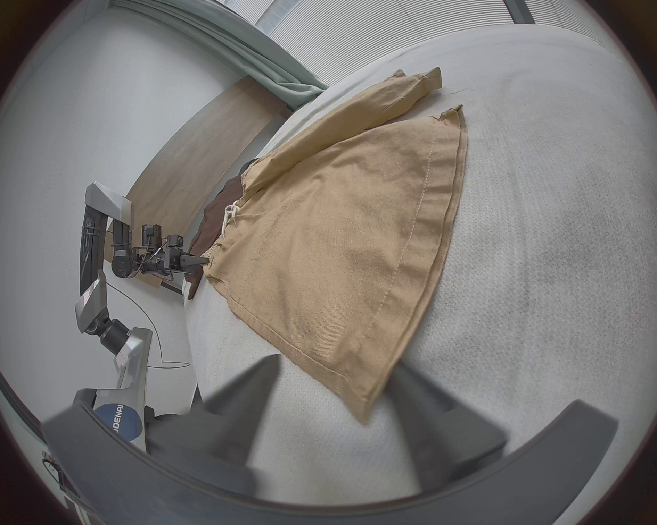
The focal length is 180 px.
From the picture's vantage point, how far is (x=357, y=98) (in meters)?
0.167

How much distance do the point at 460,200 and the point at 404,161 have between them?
0.221 ft

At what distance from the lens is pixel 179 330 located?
0.835m

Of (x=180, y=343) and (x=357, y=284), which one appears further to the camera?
(x=180, y=343)

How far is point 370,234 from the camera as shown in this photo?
0.401 ft

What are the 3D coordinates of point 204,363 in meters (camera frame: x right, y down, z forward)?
(-0.187, 0.153, 0.216)

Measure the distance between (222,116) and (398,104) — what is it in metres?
1.236

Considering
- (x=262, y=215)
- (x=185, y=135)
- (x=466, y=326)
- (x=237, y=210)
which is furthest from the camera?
(x=185, y=135)

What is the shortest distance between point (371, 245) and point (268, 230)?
156 mm

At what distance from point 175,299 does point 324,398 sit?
1.157 metres

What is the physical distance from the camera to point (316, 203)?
18.8cm

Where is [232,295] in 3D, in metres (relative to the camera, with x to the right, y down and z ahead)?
(-0.127, 0.044, 0.220)

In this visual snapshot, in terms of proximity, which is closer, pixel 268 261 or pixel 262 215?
pixel 268 261

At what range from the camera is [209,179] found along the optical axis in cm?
83.6

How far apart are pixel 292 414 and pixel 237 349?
107mm

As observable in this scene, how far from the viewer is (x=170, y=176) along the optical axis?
70.0 cm

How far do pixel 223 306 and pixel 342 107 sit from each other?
317 mm

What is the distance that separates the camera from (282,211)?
22.6 centimetres

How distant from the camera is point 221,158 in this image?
0.865 m

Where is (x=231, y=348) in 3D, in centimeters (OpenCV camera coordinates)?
(-10.9, 9.7, 17.6)

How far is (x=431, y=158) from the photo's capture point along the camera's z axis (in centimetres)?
10.7

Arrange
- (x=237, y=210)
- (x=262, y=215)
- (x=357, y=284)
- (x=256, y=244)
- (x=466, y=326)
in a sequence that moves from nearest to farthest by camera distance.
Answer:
(x=466, y=326) < (x=357, y=284) < (x=256, y=244) < (x=262, y=215) < (x=237, y=210)

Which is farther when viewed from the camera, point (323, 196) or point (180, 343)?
point (180, 343)
